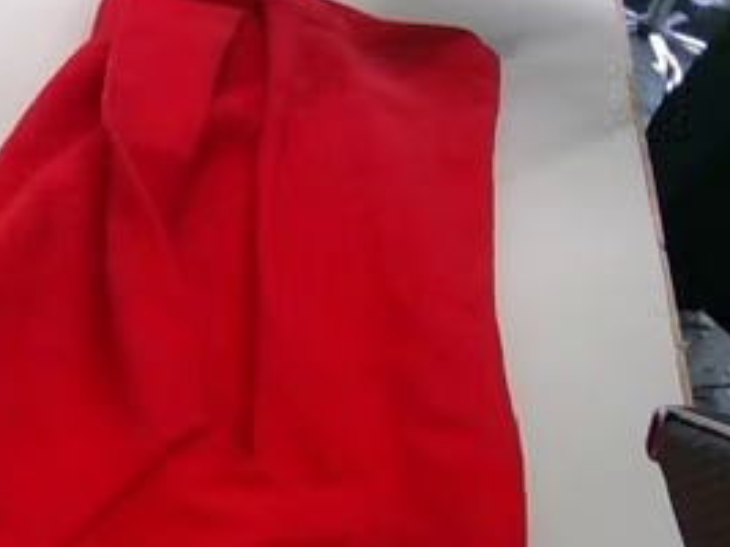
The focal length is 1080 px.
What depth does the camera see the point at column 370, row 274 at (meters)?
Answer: 0.294 meters.
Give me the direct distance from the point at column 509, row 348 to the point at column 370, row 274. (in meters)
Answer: 0.042 meters.
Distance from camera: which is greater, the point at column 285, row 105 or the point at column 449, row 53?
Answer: The point at column 449, row 53.
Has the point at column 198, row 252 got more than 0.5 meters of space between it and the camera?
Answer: Nope.
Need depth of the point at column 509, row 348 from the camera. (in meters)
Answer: 0.299 meters.
